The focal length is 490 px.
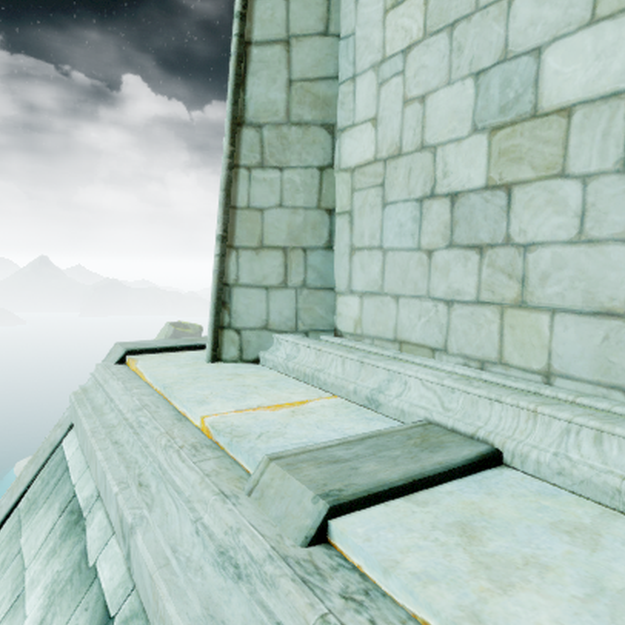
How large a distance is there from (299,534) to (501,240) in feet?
6.68

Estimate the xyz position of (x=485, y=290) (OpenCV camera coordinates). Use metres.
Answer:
(1.09, -0.13, 3.00)

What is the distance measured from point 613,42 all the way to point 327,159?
251 centimetres

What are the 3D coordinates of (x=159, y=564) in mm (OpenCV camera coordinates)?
(-661, 1104, 2153)

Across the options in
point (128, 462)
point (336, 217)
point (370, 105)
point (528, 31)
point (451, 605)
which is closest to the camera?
point (451, 605)

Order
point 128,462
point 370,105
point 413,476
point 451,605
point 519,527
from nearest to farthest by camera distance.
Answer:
point 451,605, point 519,527, point 413,476, point 128,462, point 370,105

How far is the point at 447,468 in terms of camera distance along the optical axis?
2.11 metres

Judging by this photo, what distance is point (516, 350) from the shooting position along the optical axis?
2.82 meters

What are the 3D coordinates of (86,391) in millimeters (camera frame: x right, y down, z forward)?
(-2158, 785, 4942)

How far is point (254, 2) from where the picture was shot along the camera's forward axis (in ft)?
14.8

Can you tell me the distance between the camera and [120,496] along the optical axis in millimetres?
2830

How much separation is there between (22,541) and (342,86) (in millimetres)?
4613

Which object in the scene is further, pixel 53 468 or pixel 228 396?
pixel 53 468

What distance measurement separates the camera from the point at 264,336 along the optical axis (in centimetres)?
475

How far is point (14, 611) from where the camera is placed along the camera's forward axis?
3.41 meters

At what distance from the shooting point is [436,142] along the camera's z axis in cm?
334

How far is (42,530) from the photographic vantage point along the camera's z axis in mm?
3957

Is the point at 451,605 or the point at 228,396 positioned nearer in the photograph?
the point at 451,605

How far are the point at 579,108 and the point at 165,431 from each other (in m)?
2.93

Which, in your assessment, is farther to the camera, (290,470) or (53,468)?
(53,468)

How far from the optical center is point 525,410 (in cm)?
229

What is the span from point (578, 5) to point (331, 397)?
270 cm

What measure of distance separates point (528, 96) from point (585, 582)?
2.44 metres
